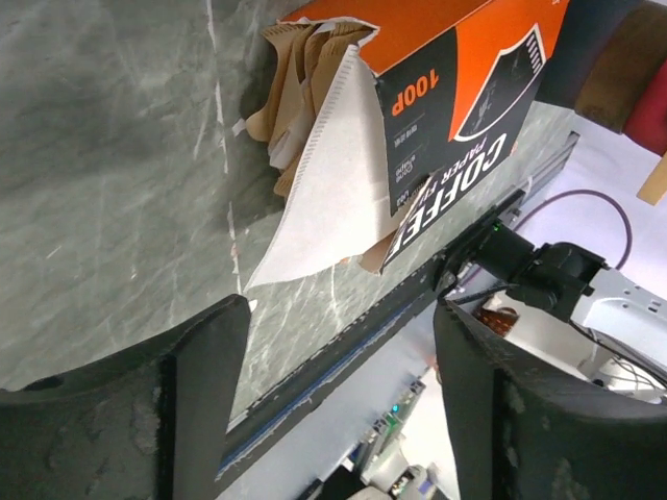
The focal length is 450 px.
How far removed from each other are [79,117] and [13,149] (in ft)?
0.065

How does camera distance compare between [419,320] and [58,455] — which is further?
[419,320]

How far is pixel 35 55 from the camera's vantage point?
122 millimetres

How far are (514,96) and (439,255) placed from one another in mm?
301

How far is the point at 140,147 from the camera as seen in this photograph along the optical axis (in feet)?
0.524

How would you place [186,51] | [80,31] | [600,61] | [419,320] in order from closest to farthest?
[80,31] < [186,51] < [600,61] < [419,320]

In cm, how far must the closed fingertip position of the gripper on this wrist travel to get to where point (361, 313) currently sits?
28.9

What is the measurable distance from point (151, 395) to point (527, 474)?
0.064 meters

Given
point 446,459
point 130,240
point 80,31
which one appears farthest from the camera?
point 446,459

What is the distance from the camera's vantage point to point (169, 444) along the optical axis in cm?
8.9

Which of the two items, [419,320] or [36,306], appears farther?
[419,320]

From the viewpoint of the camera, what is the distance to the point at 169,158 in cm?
17.1

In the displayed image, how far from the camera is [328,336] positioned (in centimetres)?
40.9

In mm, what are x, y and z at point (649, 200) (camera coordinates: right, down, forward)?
(181, -28, 246)

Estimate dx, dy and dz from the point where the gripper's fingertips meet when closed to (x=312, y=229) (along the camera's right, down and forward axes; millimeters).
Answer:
(-11, -27, 47)

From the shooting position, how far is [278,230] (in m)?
0.185

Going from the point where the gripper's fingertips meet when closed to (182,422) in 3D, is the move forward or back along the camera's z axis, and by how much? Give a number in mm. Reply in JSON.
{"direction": "back", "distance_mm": 54}

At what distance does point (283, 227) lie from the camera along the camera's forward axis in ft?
0.604

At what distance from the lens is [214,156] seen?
18.6 cm

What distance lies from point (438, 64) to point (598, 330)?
1.508 feet

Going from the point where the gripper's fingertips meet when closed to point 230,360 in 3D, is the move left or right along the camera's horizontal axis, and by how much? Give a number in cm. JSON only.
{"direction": "left", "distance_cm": 3.2}

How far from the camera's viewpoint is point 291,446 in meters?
0.520

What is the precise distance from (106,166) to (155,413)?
10.2 centimetres

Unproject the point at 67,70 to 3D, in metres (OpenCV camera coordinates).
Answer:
(-0.074, -0.050, 0.129)

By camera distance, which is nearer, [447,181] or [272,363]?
[447,181]

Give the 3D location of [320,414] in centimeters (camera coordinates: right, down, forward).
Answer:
(-1.5, 19.6, 53.7)

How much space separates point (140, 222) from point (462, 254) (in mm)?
438
